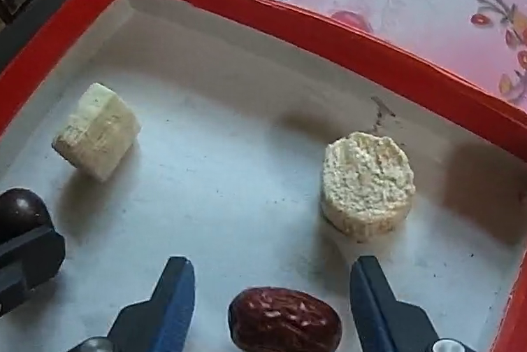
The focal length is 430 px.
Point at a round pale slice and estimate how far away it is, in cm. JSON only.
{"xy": [365, 171], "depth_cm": 12.4}
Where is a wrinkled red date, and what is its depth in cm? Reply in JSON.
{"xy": [272, 323], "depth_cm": 10.8}
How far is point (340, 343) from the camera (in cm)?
12.2
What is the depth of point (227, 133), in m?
0.16
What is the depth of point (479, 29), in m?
0.17
